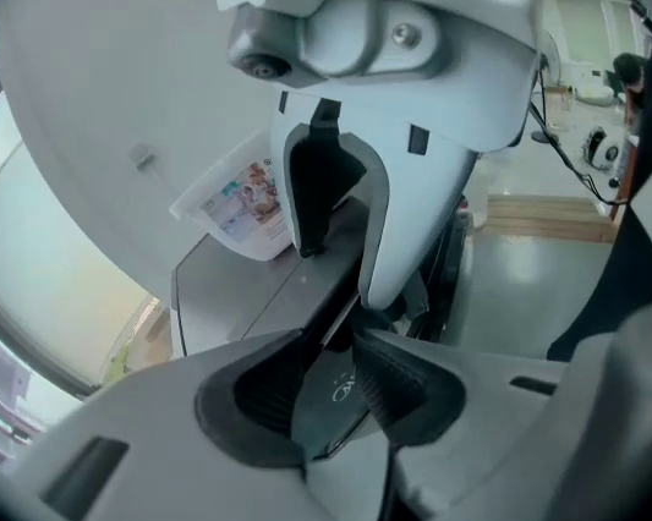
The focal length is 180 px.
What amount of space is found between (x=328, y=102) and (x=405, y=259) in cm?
9.2

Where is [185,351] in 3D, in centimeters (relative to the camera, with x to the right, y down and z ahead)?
(-14.3, 9.6, 15.4)

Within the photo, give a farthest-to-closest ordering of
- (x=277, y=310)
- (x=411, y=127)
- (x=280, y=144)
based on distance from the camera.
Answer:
(x=277, y=310) → (x=280, y=144) → (x=411, y=127)

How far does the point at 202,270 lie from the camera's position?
279mm

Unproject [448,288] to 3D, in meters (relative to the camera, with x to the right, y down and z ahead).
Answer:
(0.157, 0.038, 0.213)

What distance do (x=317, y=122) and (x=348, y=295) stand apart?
0.109 meters

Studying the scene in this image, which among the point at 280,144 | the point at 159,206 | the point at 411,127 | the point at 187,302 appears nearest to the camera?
the point at 411,127

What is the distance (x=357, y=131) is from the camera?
0.069 meters

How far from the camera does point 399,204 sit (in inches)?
2.96

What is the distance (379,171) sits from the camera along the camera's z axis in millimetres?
73

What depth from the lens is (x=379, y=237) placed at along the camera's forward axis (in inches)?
3.61

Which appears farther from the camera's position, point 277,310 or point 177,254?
point 177,254

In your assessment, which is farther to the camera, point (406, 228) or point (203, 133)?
point (203, 133)

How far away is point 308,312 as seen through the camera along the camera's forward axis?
0.118 metres

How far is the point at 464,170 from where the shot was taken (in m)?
0.054

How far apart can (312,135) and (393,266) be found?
86mm

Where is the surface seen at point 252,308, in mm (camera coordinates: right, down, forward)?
(-62, 41, 148)

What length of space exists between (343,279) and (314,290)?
0.070 ft

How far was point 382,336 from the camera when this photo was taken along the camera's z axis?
0.227 feet

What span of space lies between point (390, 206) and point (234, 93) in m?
1.104

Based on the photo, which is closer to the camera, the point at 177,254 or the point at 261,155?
the point at 261,155

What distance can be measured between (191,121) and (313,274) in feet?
3.098

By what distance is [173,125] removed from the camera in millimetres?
518
